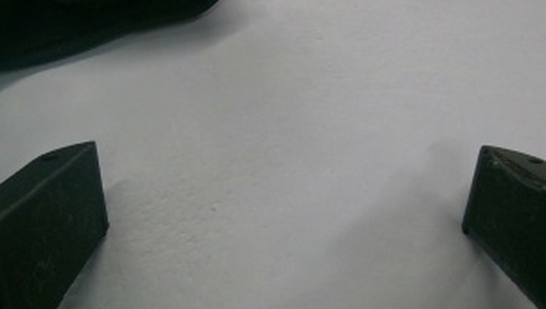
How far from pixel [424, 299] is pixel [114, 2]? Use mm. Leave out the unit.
115
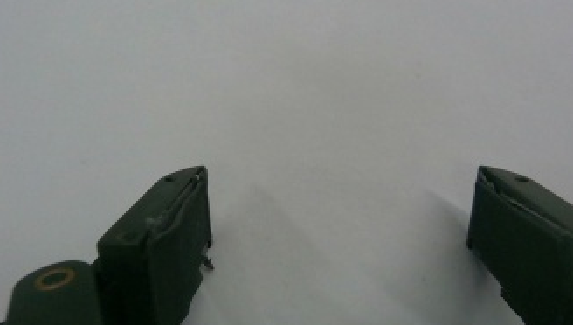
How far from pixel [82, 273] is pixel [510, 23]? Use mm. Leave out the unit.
163
